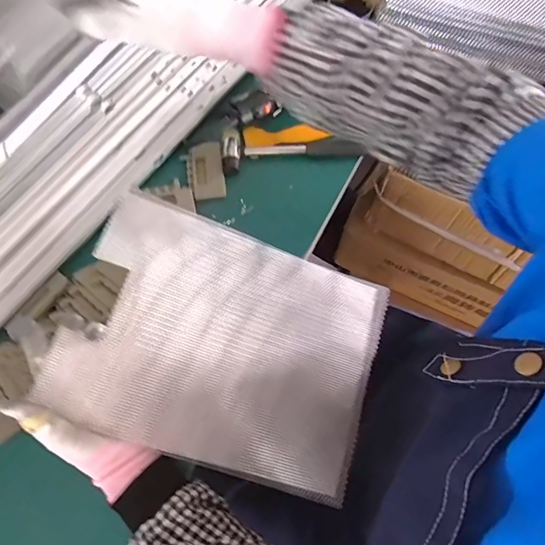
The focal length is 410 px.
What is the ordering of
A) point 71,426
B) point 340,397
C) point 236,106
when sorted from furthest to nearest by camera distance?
point 236,106, point 340,397, point 71,426

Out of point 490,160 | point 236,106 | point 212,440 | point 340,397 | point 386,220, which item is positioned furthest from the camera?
point 386,220

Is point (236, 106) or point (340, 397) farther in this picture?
point (236, 106)

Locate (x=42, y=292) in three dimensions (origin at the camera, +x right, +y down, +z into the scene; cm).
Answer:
(-27.4, 2.4, 49.4)

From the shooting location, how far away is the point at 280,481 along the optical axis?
1.460ft

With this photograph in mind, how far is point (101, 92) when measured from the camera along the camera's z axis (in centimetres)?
53.5

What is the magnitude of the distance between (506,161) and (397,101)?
4.01 inches

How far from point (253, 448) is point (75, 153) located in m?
0.42

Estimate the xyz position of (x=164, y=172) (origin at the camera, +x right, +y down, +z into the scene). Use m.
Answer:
(-0.146, -0.135, 0.561)

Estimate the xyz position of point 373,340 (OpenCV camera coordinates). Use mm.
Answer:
(122, 83, 502)

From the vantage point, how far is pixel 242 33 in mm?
334

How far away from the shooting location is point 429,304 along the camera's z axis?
95.6 centimetres

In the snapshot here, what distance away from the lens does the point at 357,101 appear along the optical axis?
0.37 meters

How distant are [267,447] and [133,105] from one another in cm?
46.4

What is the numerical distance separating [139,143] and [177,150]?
50mm

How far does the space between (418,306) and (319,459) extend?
59.8 cm

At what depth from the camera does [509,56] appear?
0.59m

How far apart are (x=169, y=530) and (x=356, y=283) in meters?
0.33

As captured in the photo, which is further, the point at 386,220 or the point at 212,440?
the point at 386,220

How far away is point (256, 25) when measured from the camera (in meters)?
0.33

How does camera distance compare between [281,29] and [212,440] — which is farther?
[212,440]

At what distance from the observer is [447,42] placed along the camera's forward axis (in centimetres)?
60.7

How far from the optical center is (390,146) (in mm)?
384
